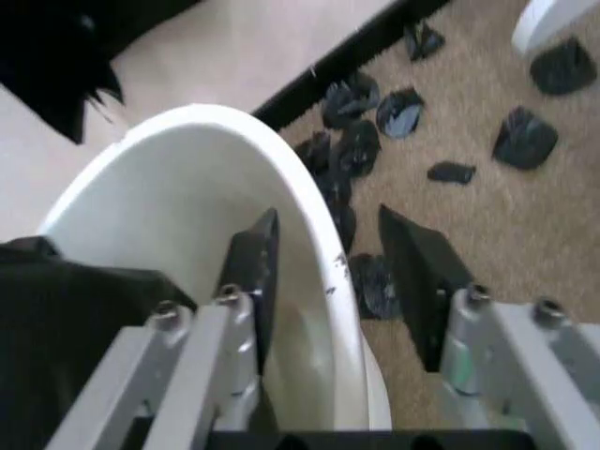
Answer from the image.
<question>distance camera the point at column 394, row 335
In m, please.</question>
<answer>0.353m</answer>
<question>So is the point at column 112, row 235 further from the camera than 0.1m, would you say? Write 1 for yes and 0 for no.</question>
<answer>1</answer>
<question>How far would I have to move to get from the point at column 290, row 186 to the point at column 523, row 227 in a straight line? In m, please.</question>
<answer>0.320m</answer>
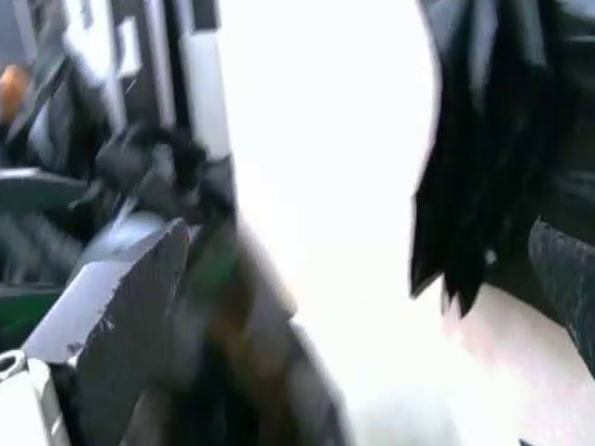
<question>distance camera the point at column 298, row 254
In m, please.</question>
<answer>0.800m</answer>
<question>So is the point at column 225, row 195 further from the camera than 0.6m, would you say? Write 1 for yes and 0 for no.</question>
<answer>1</answer>
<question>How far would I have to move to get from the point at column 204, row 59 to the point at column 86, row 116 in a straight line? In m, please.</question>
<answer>0.344m</answer>
